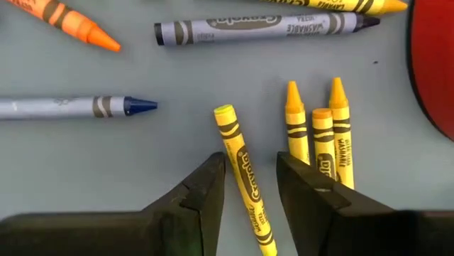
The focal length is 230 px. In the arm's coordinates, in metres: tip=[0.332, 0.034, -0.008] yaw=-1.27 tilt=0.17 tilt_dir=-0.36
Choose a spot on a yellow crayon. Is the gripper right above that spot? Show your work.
Yellow crayon: at (243, 169)
Spot straight below the gripper: (249, 166)
Gap right in the image ~ -0.004 m
Gap up in the image ~ 0.001 m
Image right, in the arm's axes = (cos(yaw), sin(yaw)) = (cos(-1.27), sin(-1.27)) = (0.296, -0.955)
Image up, in the arm's axes = (-sin(yaw), cos(yaw)) = (0.955, 0.296)
Move = gap right * image right + gap up * image up = -0.004 * (0.296, -0.955) + 0.001 * (0.955, 0.296) = (0.000, 0.004) m
Goal = tip + move = (0.332, 0.034) + (0.000, 0.004) = (0.332, 0.038) m
Length of the move = sqrt(0.000**2 + 0.004**2) = 0.004 m
Lined up (within 0.02 m)? 0.004 < 0.02, so yes
